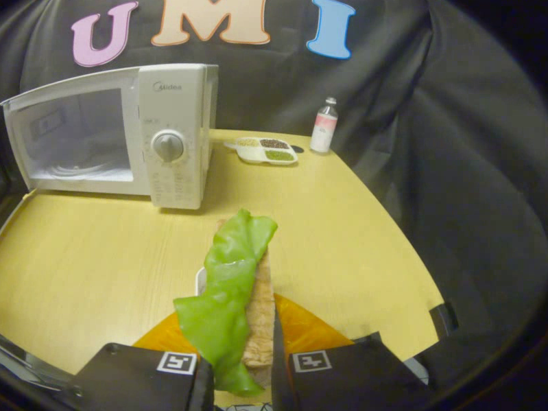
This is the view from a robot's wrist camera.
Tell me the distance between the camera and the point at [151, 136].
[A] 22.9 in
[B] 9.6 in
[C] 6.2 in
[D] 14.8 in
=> [B]
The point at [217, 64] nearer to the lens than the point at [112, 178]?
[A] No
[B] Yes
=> [A]
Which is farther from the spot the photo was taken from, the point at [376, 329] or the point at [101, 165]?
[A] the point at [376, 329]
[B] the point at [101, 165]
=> [B]
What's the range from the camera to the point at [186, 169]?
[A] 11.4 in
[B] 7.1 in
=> [A]
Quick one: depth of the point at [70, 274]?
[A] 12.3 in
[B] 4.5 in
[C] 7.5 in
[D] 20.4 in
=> [C]
